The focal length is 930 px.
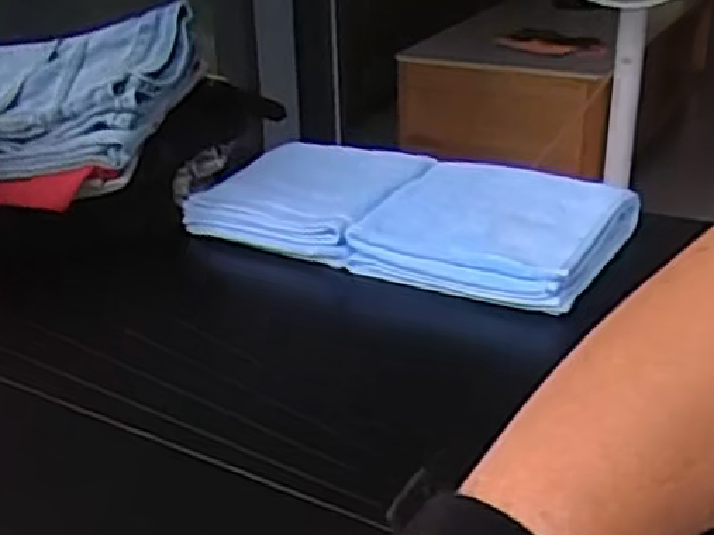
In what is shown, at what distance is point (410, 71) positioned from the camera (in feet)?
7.83

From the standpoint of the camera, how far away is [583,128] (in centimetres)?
179.4

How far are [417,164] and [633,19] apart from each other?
796mm

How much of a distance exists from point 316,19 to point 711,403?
1024 mm

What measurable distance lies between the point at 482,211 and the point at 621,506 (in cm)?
48.6

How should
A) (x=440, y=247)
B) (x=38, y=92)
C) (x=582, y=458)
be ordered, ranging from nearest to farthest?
(x=582, y=458) < (x=440, y=247) < (x=38, y=92)

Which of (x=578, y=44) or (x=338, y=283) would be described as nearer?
(x=338, y=283)

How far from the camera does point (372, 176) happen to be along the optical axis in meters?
0.80

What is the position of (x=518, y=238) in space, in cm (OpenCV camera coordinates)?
(12.0, -2.1, 70.2)

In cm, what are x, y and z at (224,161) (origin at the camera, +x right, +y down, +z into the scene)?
(-12.2, -9.8, 85.2)

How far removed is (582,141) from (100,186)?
1278mm

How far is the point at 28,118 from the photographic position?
2.399 ft

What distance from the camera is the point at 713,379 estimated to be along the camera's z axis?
0.29 metres

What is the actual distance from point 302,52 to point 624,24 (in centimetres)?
57.1

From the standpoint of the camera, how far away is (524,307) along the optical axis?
0.67 meters

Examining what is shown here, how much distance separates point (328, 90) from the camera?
1.27m

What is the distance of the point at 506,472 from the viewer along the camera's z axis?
0.29m

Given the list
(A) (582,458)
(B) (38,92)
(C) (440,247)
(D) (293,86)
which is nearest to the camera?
(A) (582,458)

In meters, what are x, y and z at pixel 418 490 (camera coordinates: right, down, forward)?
(0.020, 0.073, 0.303)

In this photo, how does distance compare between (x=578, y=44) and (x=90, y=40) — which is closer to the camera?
(x=90, y=40)

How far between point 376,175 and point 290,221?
95mm

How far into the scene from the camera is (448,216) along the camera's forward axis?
2.426 feet

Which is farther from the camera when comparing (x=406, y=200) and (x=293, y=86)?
(x=293, y=86)
